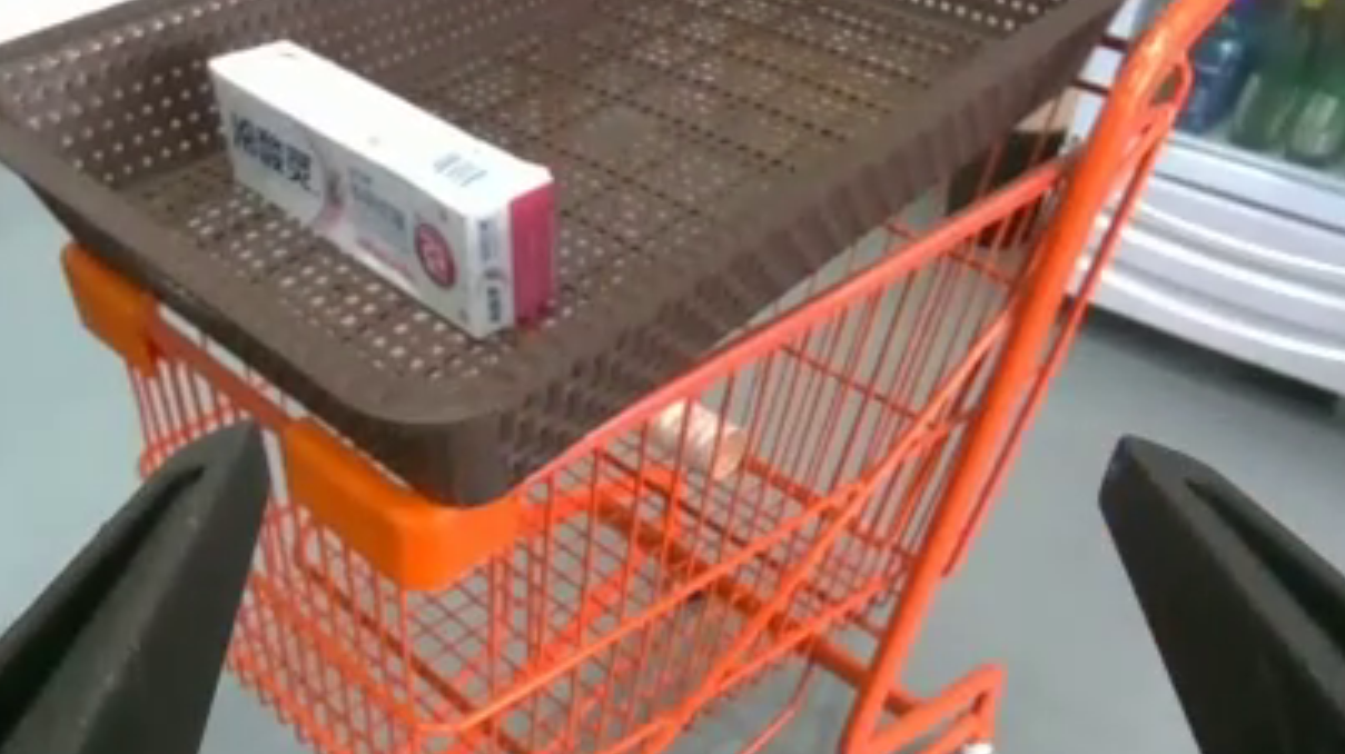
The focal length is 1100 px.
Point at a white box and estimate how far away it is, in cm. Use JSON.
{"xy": [382, 181], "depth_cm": 40.9}
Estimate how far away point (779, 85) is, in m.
0.573
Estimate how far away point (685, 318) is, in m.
0.360
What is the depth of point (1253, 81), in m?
1.458
